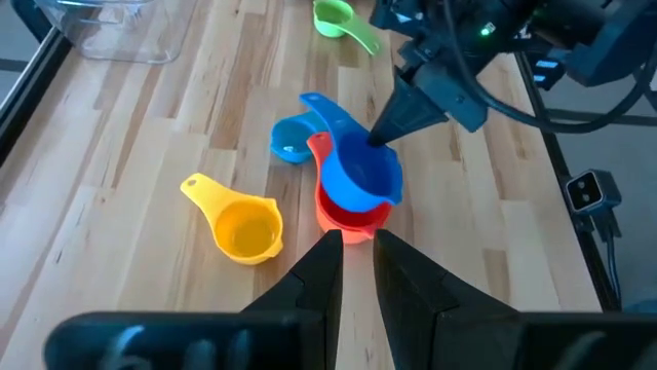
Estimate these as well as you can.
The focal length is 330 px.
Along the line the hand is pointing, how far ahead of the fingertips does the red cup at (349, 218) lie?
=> 22.6cm
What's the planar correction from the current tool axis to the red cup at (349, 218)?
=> 0.9cm to the right / 9.6cm down
